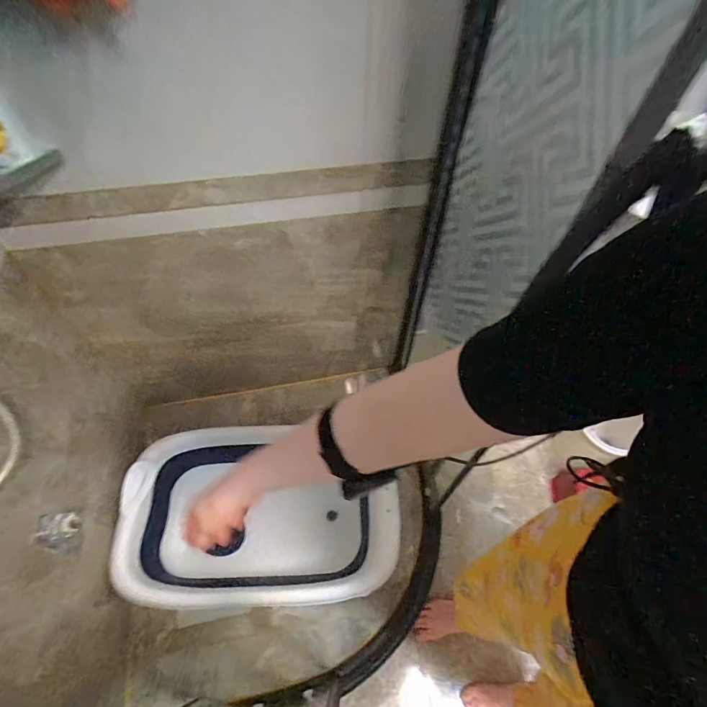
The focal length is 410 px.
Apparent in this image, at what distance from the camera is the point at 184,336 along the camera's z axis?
1.280 m

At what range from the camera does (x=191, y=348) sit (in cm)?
132.4

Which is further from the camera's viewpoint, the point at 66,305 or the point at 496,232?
the point at 66,305

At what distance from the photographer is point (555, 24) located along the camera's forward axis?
514 millimetres

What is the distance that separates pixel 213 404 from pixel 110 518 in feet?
1.567

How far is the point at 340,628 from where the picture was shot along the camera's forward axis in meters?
1.193

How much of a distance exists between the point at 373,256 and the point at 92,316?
2.602 feet

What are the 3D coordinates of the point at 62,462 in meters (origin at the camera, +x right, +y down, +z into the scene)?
(-0.734, 0.276, 1.027)

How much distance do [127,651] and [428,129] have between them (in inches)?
61.03

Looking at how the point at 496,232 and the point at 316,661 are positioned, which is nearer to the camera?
the point at 496,232

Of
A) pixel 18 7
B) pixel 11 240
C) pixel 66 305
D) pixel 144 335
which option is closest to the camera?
pixel 18 7

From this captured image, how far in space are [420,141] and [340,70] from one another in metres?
0.327

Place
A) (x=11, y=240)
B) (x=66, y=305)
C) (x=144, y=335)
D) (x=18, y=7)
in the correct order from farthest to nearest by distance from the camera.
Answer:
(x=144, y=335) → (x=66, y=305) → (x=11, y=240) → (x=18, y=7)

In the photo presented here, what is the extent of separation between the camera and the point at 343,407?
426 mm

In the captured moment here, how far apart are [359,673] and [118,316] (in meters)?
1.208

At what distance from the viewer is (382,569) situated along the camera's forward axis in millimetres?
1123

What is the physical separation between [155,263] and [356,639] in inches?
46.76

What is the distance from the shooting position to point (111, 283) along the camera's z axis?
42.06 inches

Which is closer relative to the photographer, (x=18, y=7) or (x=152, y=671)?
(x=18, y=7)

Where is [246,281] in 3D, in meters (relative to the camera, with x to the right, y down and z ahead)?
(-0.304, -0.204, 1.156)

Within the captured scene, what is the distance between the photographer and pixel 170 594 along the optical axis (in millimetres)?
1059

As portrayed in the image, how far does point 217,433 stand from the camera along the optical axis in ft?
4.414

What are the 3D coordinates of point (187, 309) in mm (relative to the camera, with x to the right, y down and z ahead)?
(-492, -131, 1206)
